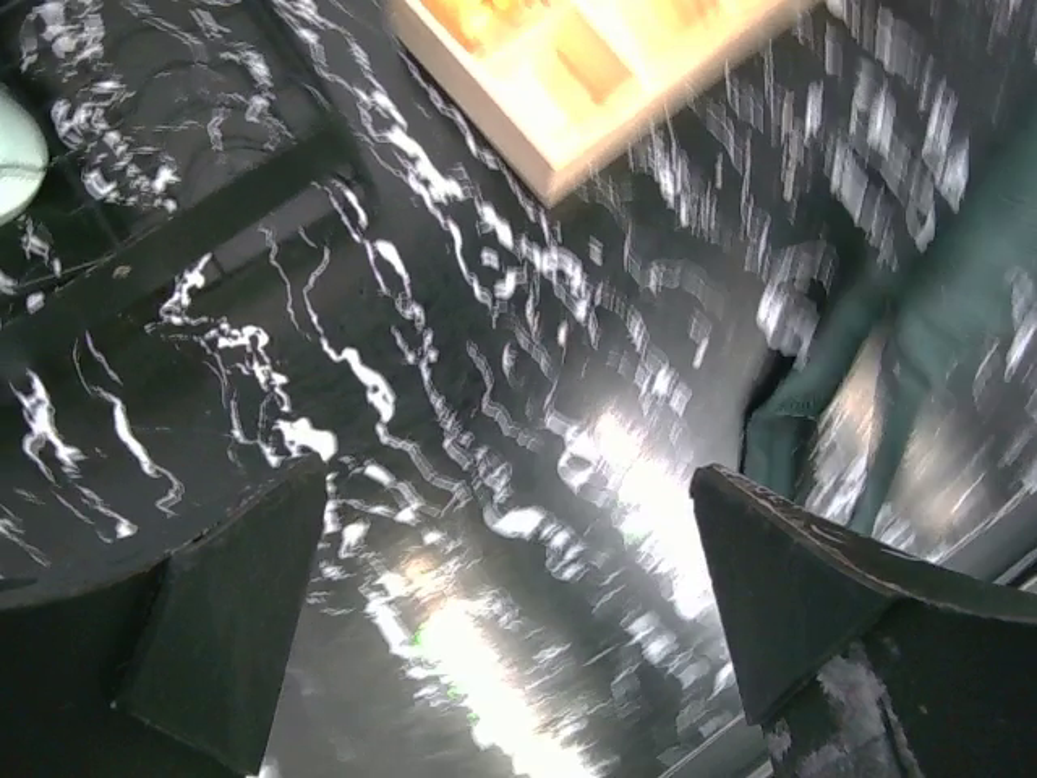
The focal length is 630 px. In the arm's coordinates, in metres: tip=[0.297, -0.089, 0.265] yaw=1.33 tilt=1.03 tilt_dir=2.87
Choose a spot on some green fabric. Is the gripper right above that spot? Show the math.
Green fabric: pixel (948, 303)
Going straight down, the gripper lands at: (492, 490)
Offset right in the image ≈ 0.304 m
Offset up in the image ≈ 0.127 m
Image right, in the arm's axes = (cos(yaw), sin(yaw)) = (cos(1.33), sin(1.33)) = (0.238, 0.971)
Image up, in the arm's axes = (-sin(yaw), cos(yaw)) = (-0.971, 0.238)
Move = offset right · image right + offset up · image up = 0.304 · (0.238, 0.971) + 0.127 · (-0.971, 0.238) = (-0.051, 0.325) m
Goal = tip + move = (0.297, -0.089) + (-0.051, 0.325) = (0.246, 0.236) m
Length of the move = √((-0.051)² + 0.325²) = 0.329 m
Lined up (within 0.02 m)? 0.329 ≥ 0.02, so no
